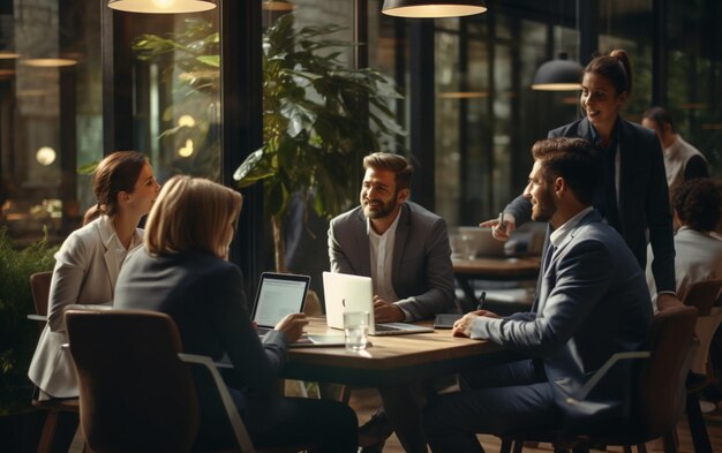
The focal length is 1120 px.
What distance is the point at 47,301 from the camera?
13.4 ft

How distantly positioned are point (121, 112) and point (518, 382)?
201 cm

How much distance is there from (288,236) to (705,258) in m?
2.47

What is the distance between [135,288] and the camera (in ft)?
10.3

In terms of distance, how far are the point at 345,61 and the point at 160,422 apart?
385 centimetres

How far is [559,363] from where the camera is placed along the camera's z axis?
11.3 ft

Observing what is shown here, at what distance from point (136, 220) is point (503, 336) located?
4.79 ft

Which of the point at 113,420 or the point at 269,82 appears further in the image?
the point at 269,82

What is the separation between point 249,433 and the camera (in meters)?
3.20

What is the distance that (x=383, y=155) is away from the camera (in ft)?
14.9

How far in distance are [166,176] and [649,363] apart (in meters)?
2.53

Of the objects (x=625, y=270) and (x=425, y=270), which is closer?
(x=625, y=270)

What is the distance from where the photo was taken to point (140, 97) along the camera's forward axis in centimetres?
479

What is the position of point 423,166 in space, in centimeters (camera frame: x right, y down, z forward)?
(42, -40, 758)

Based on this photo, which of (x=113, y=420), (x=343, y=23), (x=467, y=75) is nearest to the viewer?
(x=113, y=420)

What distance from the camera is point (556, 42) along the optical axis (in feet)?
27.3

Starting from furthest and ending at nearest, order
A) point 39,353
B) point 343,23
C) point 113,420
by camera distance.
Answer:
point 343,23 > point 39,353 > point 113,420

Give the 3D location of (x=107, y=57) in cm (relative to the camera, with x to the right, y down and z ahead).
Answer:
(-106, -71, 472)

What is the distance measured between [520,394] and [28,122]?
2.78 metres

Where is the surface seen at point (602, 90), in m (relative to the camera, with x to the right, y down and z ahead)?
(0.90, -0.51, 4.18)

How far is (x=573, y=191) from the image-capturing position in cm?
353

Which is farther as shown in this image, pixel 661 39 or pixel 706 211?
pixel 661 39

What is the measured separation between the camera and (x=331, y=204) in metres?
5.67
